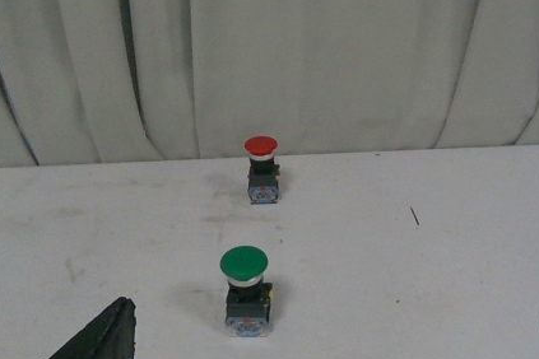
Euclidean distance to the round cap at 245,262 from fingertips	306 mm
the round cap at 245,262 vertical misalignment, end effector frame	down by 184 mm
